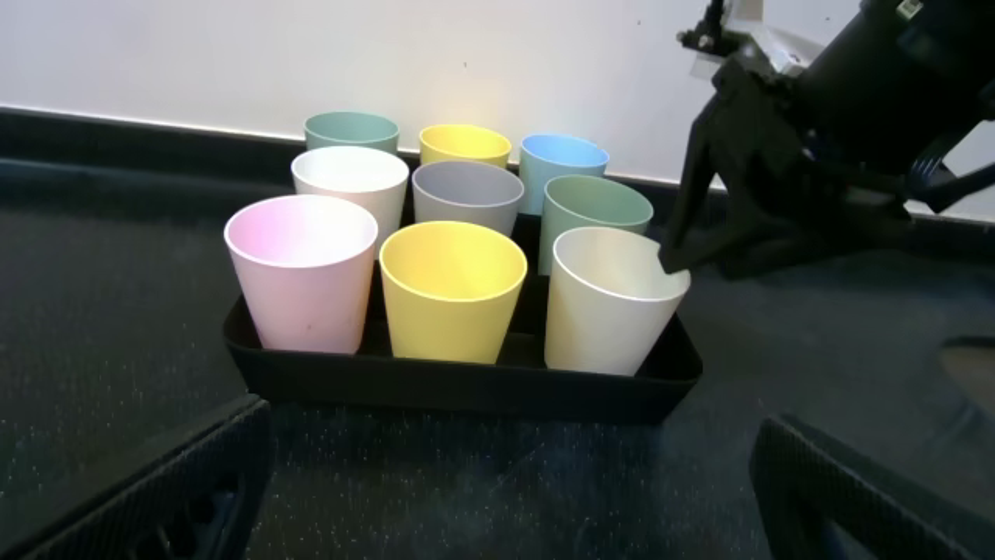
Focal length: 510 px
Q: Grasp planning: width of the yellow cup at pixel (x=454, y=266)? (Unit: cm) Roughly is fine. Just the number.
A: 7
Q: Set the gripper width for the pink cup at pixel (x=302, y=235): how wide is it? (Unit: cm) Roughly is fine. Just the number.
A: 7
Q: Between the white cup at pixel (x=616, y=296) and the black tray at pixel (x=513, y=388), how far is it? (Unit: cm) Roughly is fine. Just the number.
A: 8
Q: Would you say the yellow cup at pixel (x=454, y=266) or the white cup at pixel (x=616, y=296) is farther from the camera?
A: yellow cup
